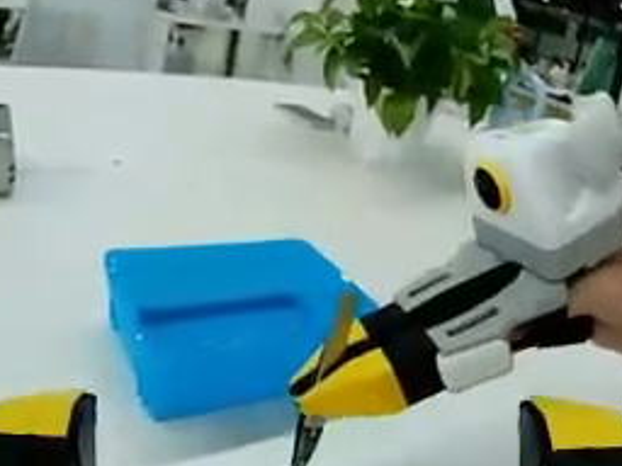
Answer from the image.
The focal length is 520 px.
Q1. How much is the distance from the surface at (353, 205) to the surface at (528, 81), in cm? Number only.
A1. 40.8

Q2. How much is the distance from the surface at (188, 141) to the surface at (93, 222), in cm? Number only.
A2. 30.1

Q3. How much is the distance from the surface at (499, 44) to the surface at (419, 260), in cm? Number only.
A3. 43.6

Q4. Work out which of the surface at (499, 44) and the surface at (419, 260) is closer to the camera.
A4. surface at (419, 260)

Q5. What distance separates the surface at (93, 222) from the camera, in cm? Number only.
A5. 47.4

